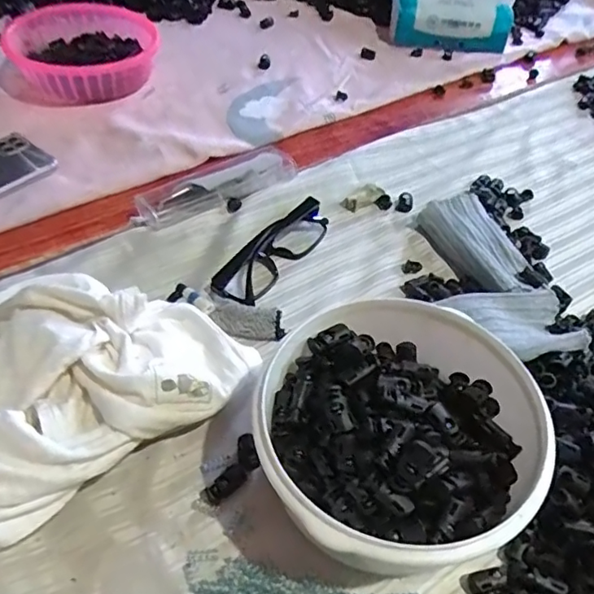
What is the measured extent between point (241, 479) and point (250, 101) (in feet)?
1.702

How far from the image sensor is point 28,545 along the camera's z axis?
30.9 cm

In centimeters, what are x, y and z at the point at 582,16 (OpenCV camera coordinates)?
(46.8, -45.8, 90.9)

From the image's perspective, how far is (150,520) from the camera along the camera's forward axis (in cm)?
32.3

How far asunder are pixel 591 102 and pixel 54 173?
0.648m

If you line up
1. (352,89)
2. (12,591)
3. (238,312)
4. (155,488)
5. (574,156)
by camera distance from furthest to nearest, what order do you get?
(352,89), (574,156), (238,312), (155,488), (12,591)

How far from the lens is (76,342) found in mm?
345

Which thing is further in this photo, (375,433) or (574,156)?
(574,156)

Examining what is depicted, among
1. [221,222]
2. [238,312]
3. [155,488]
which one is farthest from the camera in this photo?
[221,222]

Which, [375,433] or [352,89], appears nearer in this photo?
[375,433]

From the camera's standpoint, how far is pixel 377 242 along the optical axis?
1.679 ft

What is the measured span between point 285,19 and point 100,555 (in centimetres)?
88.2

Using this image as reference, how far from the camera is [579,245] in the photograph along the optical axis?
51.1cm

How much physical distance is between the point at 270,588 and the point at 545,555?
155 mm

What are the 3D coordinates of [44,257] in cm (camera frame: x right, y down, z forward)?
(-22.9, -3.5, 49.6)

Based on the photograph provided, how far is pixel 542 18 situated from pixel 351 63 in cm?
33.6

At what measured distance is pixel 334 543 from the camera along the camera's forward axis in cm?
25.1

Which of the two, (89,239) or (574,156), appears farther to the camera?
(574,156)

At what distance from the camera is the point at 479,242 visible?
1.536 ft

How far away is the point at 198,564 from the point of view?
0.307m

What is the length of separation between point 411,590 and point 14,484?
0.757 ft

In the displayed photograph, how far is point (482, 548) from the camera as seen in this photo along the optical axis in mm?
248

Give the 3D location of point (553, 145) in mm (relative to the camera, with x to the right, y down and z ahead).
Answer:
(296, -174, 630)
